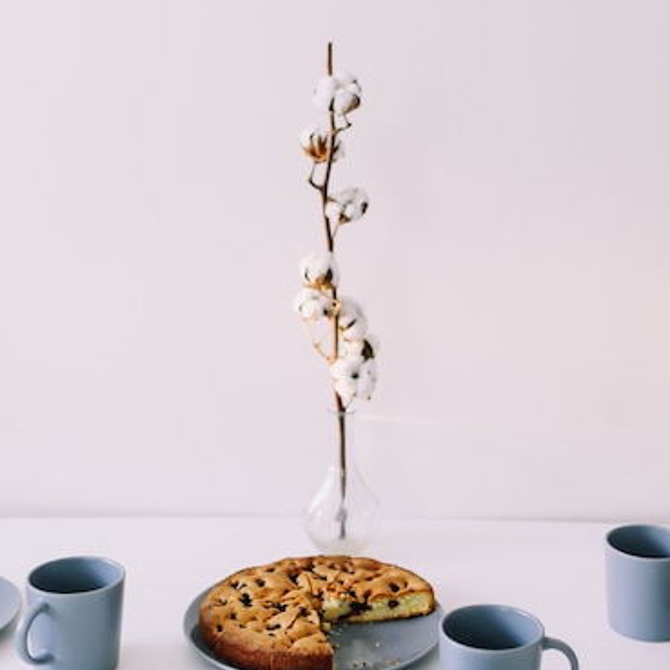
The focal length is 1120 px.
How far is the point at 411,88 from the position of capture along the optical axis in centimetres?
149

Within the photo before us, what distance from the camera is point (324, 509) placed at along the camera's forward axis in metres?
1.40

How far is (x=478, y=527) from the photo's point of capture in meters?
1.51

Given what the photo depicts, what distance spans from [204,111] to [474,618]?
0.81 meters

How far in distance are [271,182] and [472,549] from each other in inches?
21.8

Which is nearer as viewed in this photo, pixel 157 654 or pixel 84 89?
pixel 157 654

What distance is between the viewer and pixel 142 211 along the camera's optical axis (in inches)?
60.8

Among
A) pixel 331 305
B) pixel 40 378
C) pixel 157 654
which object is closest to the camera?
pixel 157 654

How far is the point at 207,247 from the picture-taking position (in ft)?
5.06

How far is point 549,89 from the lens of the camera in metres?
1.48

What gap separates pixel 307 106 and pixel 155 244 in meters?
0.28

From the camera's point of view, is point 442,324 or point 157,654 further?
point 442,324

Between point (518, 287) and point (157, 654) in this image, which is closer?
point (157, 654)

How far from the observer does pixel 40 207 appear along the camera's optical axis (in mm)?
1557

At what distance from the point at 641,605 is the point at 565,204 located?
1.88ft

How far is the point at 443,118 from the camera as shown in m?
1.49

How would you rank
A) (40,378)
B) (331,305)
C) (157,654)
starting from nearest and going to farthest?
(157,654), (331,305), (40,378)

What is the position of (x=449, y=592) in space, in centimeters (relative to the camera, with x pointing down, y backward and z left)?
(30, -129, -13)

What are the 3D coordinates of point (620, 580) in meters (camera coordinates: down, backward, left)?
(0.26, -1.16, -0.30)

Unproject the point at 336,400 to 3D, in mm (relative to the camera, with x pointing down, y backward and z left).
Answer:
(86, -1482, -3)

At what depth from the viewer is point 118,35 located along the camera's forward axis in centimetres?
151

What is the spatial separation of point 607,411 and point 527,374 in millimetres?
122

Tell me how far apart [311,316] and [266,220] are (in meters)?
0.22
